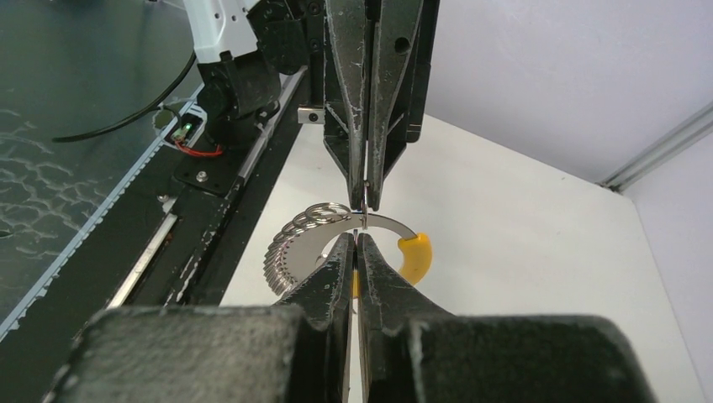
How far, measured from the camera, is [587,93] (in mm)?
687

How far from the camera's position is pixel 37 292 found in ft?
1.13

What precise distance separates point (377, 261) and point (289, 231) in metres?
0.08

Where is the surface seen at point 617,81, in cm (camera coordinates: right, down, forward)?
(47.5, -22.1, 65.9)

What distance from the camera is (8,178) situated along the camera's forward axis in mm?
396

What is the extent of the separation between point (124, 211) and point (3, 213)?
10.7 centimetres

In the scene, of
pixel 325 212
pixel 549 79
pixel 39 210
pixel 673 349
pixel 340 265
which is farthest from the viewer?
pixel 549 79

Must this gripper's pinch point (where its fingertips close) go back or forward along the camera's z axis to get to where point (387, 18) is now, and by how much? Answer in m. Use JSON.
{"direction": "forward", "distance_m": 0.026}

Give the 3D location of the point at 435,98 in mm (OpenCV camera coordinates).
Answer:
(160, -217, 761)

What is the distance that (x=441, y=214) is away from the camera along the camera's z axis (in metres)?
0.58

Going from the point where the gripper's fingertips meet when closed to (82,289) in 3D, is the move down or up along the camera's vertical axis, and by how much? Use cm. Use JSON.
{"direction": "down", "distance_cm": 7.1}

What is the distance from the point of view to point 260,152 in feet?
1.76

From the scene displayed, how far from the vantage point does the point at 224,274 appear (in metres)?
0.42

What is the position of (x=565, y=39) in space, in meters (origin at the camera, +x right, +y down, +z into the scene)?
(0.357, -0.281, 0.622)

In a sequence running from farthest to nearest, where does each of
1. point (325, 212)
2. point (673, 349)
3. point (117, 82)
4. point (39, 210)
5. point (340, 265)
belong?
1. point (673, 349)
2. point (117, 82)
3. point (39, 210)
4. point (325, 212)
5. point (340, 265)

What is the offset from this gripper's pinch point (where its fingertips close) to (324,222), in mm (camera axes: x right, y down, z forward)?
(-15, -7, 24)

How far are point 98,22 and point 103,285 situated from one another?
45.2 cm

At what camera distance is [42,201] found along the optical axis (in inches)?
15.47

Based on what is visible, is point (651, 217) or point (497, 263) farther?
point (651, 217)

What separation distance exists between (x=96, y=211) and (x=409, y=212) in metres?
0.40

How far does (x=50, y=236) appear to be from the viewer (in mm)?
375

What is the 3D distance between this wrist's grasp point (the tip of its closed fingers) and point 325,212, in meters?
0.03

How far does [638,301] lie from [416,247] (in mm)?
619

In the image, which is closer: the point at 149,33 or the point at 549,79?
the point at 149,33

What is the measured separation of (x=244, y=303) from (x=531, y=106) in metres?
0.66

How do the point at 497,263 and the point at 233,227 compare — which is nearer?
the point at 233,227

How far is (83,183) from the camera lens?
1.372 feet
